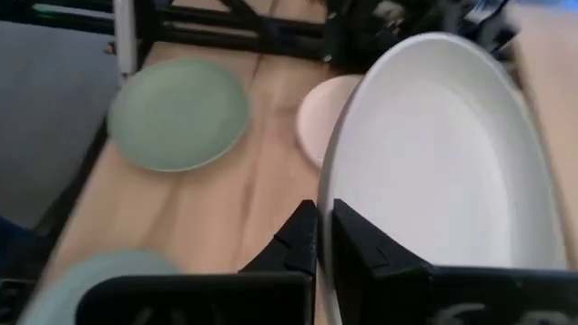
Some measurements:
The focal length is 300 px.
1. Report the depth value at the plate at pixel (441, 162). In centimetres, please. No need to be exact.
16
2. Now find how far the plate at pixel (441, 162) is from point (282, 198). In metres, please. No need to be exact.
0.27
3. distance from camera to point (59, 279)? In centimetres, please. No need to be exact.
35
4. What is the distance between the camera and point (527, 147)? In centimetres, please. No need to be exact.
17
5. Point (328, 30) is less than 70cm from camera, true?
yep
